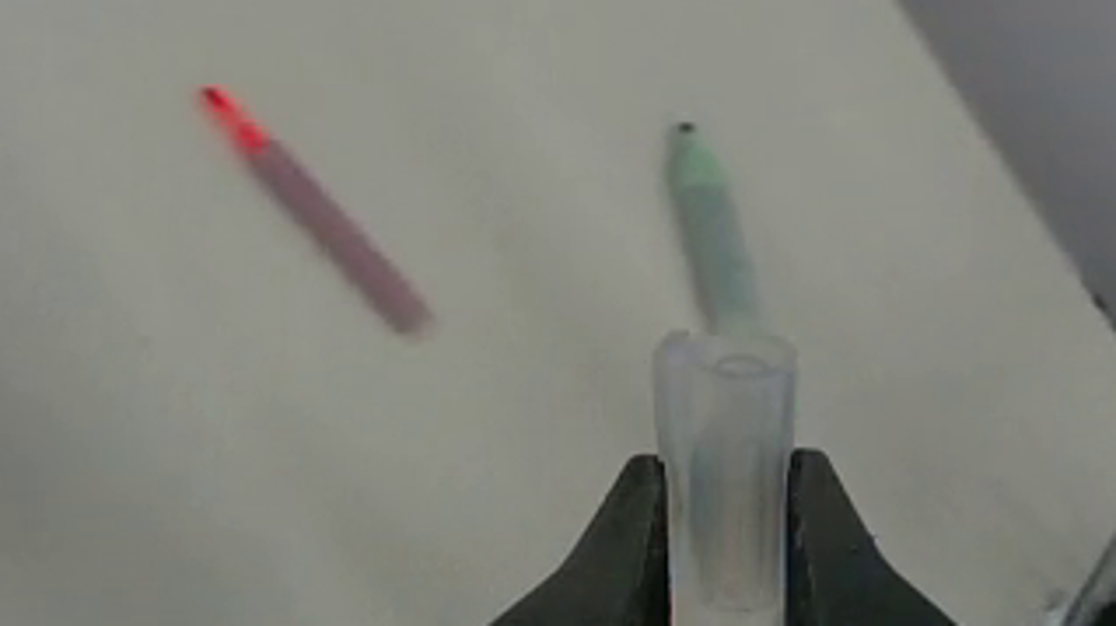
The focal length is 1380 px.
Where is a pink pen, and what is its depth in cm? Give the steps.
Position in the image: (285, 176)
Endpoints: (205, 88), (421, 327)
Size in the image = √((421 − 205)² + (327 − 88)²) = 322 px
Real size ≈ 10.2 cm
Depth = focal length × real size / size in the image = 1380 × 10.2 / 322 = 43.7 cm
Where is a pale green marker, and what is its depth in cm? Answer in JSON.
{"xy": [704, 211], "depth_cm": 56.0}
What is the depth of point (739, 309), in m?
0.551
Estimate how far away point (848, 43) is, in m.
0.682
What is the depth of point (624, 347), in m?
0.515
